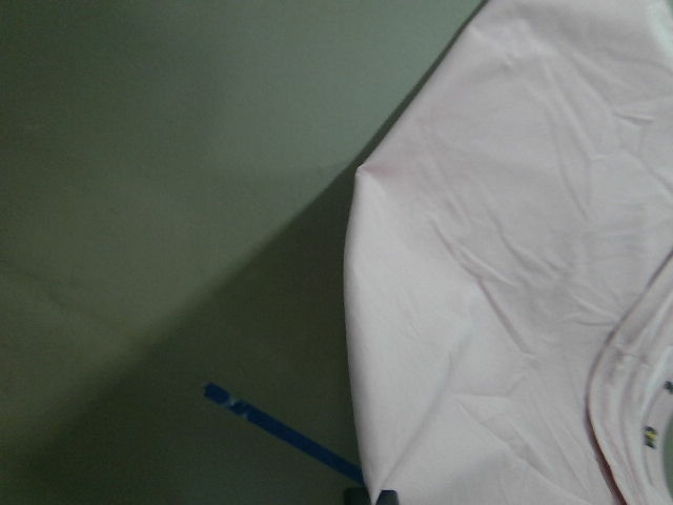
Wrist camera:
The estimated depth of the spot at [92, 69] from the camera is 28 cm.
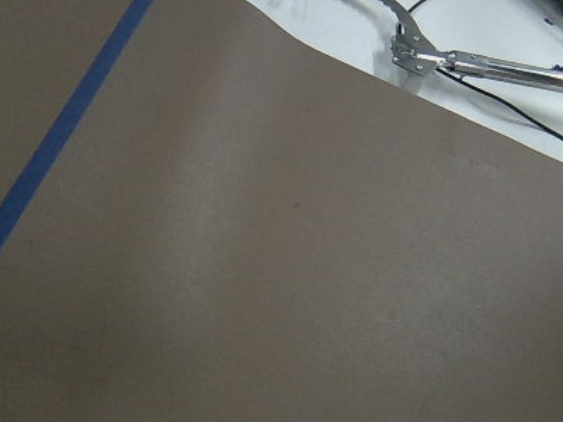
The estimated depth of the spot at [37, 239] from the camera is 28 cm.
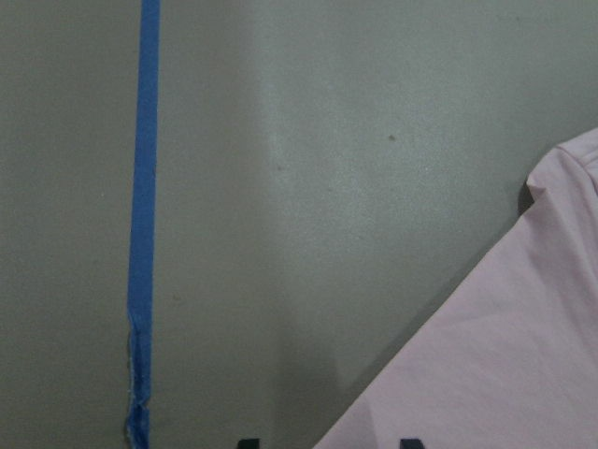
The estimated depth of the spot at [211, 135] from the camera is 21 cm.
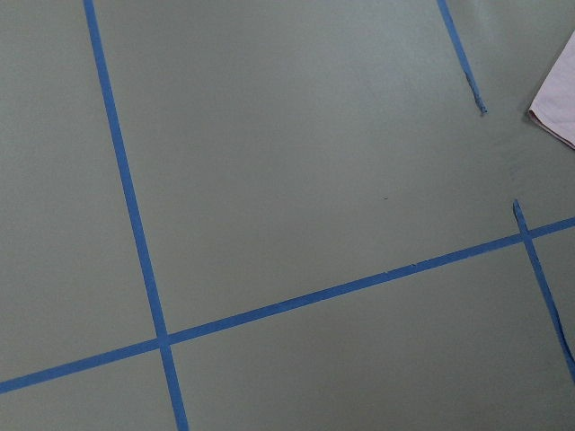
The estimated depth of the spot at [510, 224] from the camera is 46 cm.
